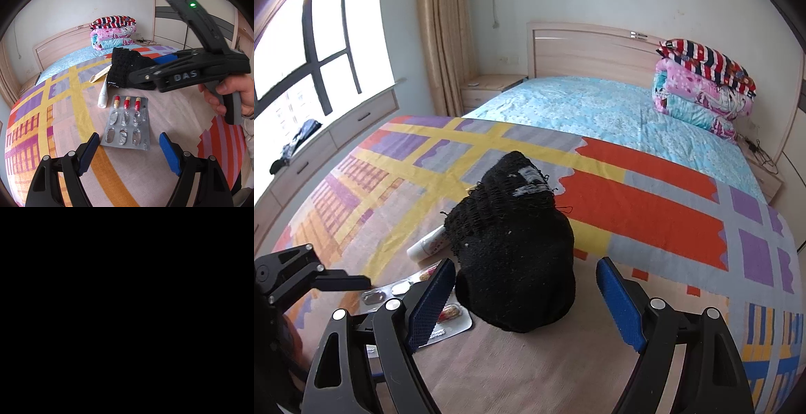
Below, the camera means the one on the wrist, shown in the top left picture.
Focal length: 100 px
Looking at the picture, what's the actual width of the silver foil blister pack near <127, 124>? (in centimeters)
6.0 centimeters
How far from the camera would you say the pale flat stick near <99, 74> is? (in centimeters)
18.5 centimeters
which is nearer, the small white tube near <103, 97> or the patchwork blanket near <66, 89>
the small white tube
